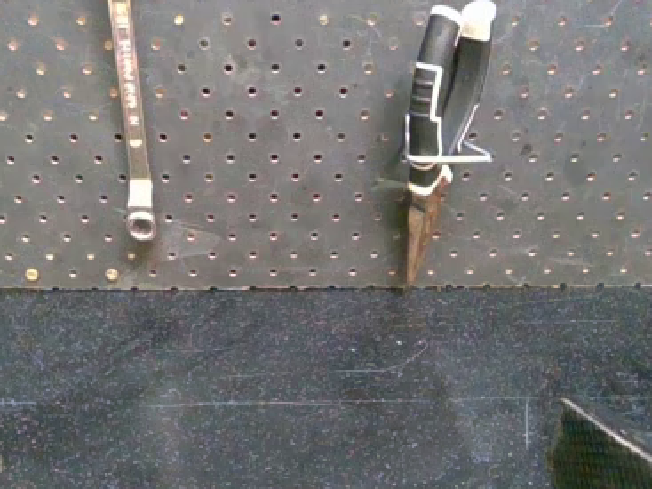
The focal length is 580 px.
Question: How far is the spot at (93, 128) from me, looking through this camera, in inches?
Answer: 12.5 inches

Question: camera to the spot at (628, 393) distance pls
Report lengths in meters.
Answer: 0.327 meters

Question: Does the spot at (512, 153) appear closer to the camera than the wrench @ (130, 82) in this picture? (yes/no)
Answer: No

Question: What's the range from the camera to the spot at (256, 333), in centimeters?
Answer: 34.5 centimeters

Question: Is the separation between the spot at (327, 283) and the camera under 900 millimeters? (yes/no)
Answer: Yes

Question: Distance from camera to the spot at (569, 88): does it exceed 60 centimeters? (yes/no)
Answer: No

